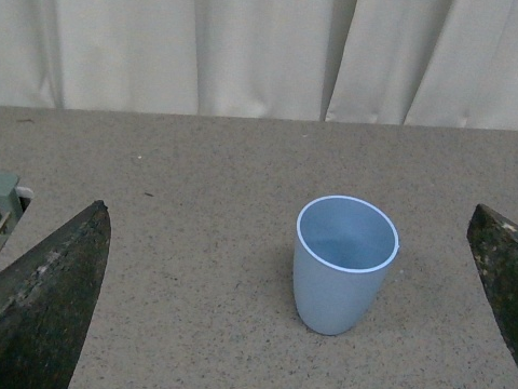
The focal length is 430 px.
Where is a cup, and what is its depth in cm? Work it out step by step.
Pixel: (346, 244)
Endpoints: (304, 321), (364, 200)
Apparent span = √((364 - 304)² + (321 - 200)²) = 135 px
Physical span ≈ 11.5 cm
Distance = focal length · physical span / apparent span = 430 · 11.5 / 135 = 36.6 cm
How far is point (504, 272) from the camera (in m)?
0.086
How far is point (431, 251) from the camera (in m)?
0.462
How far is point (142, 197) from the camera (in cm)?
50.4
